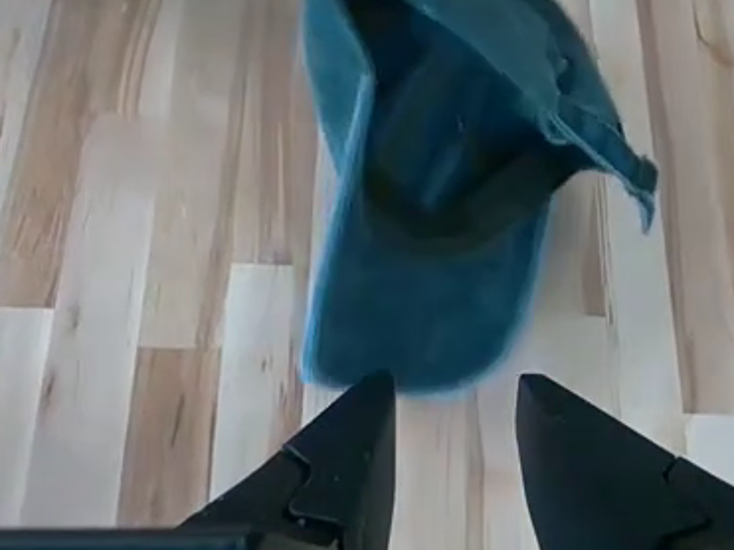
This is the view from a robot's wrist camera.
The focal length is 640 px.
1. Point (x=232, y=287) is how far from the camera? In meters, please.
0.368m
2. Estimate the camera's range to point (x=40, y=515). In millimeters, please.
322mm
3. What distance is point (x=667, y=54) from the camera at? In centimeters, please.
45.2cm
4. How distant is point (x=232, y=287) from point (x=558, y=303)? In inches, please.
7.6in
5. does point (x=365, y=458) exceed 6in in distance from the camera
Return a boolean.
False
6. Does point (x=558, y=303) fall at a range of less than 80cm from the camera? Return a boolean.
True
